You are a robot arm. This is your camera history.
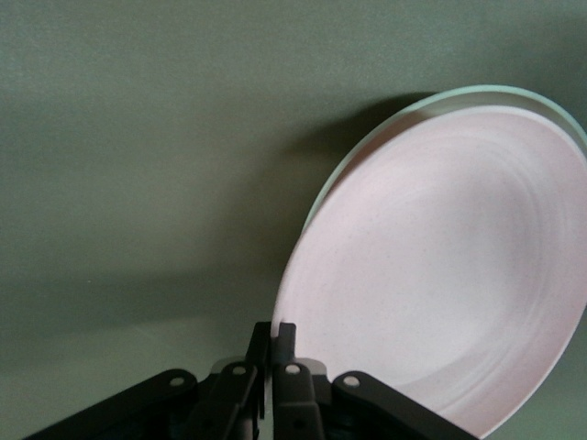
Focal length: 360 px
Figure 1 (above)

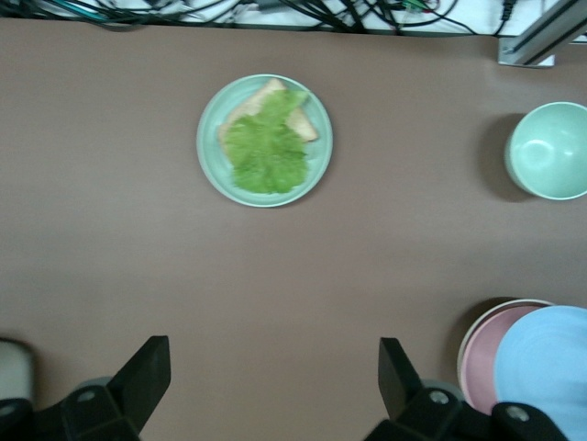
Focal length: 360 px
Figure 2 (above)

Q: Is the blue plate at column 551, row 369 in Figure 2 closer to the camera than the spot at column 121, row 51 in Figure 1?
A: no
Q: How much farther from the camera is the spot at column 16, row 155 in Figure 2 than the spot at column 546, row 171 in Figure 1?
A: 39.2 centimetres
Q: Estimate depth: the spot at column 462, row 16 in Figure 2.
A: 54.2 centimetres
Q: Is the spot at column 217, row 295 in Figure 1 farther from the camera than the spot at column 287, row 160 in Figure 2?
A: no
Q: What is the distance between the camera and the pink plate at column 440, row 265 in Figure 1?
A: 20.1 centimetres
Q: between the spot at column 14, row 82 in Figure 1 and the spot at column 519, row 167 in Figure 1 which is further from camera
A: the spot at column 519, row 167 in Figure 1
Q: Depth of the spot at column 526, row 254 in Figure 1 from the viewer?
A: 21.0 centimetres
